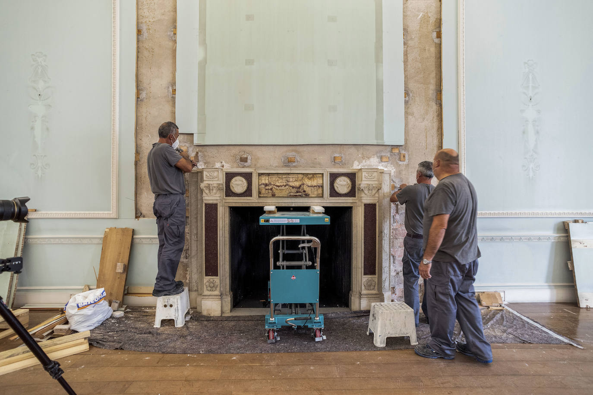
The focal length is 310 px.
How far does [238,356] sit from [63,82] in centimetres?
362

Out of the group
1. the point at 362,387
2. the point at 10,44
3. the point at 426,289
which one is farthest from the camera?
the point at 10,44

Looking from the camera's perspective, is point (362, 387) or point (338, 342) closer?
point (362, 387)

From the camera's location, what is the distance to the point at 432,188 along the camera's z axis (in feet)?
9.90

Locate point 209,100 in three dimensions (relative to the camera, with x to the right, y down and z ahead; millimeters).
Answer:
(-1011, -1129, 3568)

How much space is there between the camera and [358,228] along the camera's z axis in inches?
136

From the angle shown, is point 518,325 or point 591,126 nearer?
point 518,325

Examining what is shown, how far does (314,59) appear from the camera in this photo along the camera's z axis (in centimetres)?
358

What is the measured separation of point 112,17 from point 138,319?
11.3 feet

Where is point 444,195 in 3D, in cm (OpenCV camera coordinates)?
(112, -2, 233)

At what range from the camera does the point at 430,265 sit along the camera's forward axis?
246 centimetres

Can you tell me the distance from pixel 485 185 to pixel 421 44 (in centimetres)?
189

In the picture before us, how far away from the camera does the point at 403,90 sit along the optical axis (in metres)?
3.66

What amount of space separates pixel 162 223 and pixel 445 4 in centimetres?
412

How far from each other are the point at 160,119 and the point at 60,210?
1582mm

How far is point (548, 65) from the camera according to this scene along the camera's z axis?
3721mm

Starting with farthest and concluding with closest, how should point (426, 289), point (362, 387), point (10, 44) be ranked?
point (10, 44)
point (426, 289)
point (362, 387)

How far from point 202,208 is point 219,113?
3.69ft

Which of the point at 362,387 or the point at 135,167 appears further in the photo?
the point at 135,167

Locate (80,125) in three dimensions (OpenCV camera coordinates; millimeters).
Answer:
(-2530, -848, 3588)

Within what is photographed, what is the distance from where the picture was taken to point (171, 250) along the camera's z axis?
311 cm

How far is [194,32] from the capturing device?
3561 millimetres

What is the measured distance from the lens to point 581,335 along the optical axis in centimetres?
287
